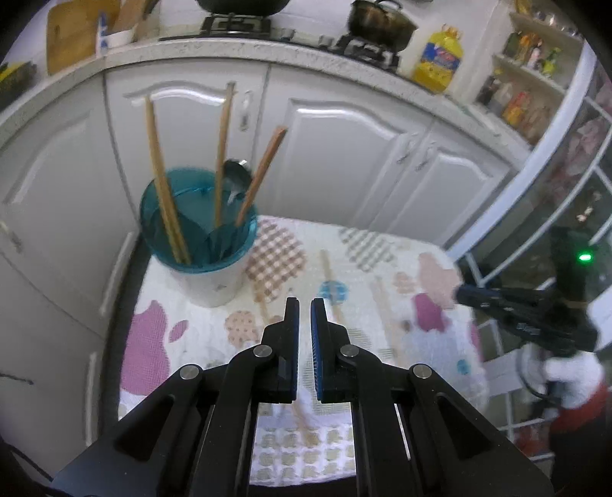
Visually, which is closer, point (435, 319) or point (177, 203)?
point (177, 203)

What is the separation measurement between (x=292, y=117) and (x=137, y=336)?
55.3cm

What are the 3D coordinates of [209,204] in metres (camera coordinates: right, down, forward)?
(-0.111, -0.054, 0.263)

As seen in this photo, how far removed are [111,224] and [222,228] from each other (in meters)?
0.644

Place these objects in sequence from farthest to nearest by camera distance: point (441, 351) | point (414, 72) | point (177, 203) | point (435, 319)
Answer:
point (414, 72) → point (435, 319) → point (441, 351) → point (177, 203)

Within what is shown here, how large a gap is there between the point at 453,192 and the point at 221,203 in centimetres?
81.0

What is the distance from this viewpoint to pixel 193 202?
253 millimetres

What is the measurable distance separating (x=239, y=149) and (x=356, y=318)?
20.25 inches

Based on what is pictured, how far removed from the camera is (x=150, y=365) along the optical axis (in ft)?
0.726

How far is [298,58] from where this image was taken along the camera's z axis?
0.371 m

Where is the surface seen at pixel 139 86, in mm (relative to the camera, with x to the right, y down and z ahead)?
(-408, -409, 371)

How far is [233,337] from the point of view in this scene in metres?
0.275

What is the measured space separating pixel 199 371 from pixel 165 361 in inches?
9.24

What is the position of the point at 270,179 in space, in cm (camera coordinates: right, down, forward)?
(-9.7, -20.9, 67.8)

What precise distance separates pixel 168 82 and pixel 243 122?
8.95 inches

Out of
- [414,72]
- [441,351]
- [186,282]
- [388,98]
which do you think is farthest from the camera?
[414,72]

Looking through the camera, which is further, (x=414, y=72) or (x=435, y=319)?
(x=414, y=72)

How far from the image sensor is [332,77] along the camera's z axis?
1.392 ft

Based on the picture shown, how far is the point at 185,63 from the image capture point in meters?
0.358

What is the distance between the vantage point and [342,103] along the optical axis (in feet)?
1.593

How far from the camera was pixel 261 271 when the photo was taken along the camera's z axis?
341 mm

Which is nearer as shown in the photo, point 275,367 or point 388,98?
point 275,367

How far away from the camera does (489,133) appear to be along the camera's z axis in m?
0.482
